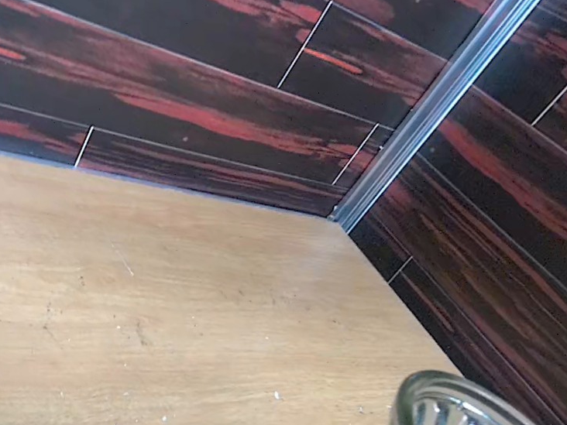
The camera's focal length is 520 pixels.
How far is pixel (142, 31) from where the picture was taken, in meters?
0.567 m.
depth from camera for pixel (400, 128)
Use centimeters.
93.4 cm.
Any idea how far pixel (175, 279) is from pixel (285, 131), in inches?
12.8 in.
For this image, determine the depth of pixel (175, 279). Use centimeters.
54.5 cm.
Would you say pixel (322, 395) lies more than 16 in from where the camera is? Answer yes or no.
Yes.
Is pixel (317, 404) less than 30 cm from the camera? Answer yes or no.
No.
